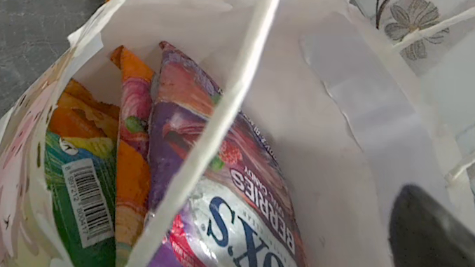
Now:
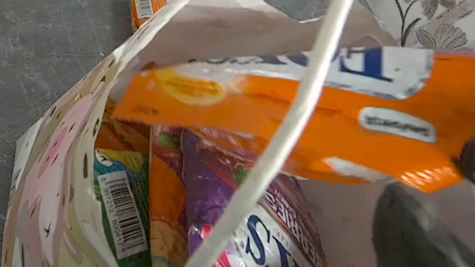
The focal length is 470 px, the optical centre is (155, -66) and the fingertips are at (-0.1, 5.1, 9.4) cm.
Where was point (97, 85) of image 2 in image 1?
[62, 72]
